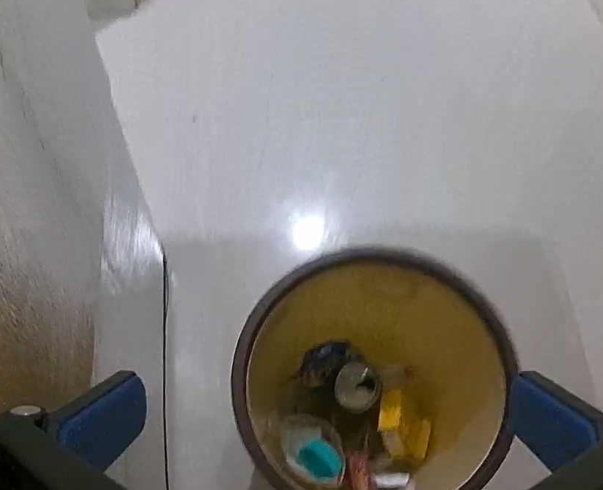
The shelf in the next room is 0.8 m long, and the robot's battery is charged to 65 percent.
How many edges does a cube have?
A cube has twelve edges.
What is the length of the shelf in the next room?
The shelf in the next room is 0.8 m long.
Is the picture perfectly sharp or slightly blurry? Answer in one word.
Blurry
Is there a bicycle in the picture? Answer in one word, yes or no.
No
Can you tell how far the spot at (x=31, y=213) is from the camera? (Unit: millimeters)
259 millimeters
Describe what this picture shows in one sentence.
A round container with a yellowish inside and a dark rim holds assorted small items on a shiny pale surface, with two blue-padded gripper fingers at the lower edges.
